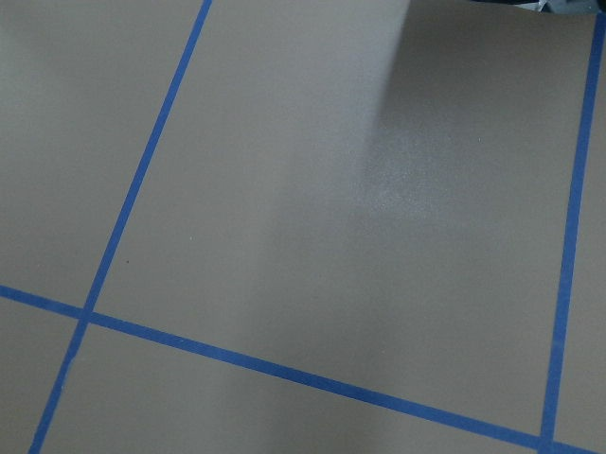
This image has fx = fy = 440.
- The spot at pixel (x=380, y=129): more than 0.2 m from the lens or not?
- Yes
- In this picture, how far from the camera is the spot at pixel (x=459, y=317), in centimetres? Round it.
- ~37 cm
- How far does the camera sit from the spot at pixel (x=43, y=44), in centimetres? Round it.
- ~49 cm
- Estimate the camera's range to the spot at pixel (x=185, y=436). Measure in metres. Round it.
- ~0.37 m
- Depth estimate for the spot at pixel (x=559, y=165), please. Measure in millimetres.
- ~396 mm
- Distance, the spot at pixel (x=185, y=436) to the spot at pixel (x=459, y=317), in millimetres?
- ~252 mm
